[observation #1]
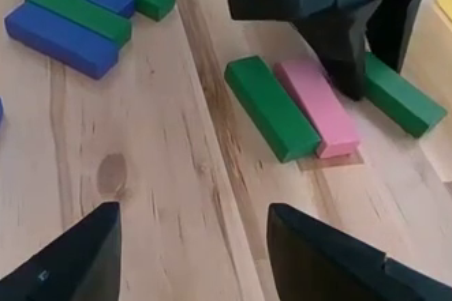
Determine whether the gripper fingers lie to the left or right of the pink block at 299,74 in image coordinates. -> left
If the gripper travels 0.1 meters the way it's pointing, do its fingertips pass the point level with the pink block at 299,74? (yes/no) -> no
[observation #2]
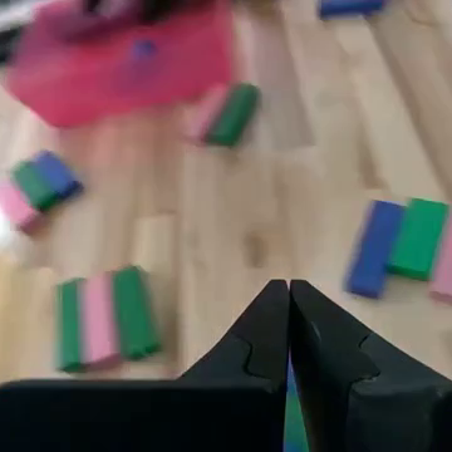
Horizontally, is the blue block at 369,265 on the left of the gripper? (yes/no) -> no
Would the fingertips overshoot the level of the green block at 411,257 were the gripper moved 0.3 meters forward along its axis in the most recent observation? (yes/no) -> yes
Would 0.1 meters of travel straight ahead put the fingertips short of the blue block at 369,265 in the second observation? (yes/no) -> yes
